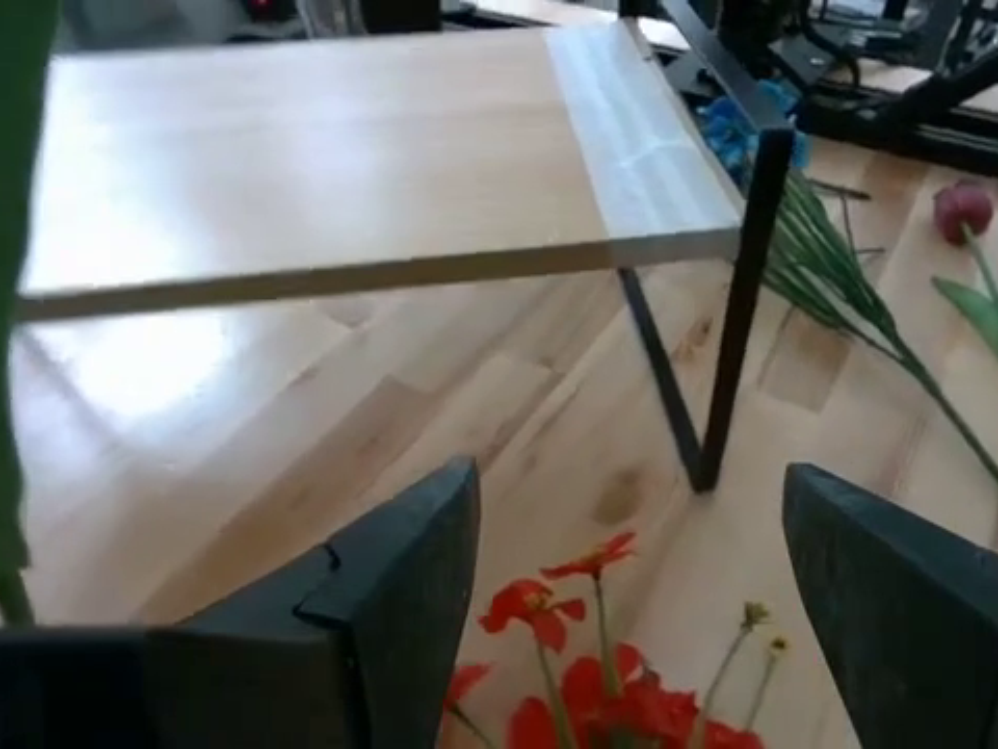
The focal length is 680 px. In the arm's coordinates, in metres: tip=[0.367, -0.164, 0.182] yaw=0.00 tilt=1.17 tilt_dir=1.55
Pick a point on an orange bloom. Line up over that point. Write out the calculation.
Orange bloom: at (522, 602)
Spot straight below the gripper: below the image
Offset right in the image ≈ -0.024 m
Offset up in the image ≈ 0.047 m
Image right, in the arm's axes = (cos(yaw), sin(yaw)) = (cos(0.00), sin(0.00)) = (1.000, 0.000)
Image up, in the arm's axes = (-sin(yaw), cos(yaw)) = (0.000, 1.000)
Move = offset right × image right + offset up × image up = -0.024 × (1.000, 0.000) + 0.047 × (0.000, 1.000) = (-0.024, 0.047) m
Target = tip + move = (0.367, -0.164) + (-0.024, 0.047) = (0.343, -0.117) m
Length of the move = √((-0.024)² + 0.047²) = 0.053 m
Lined up already (within 0.02 m)? 0.053 ≥ 0.02, so no
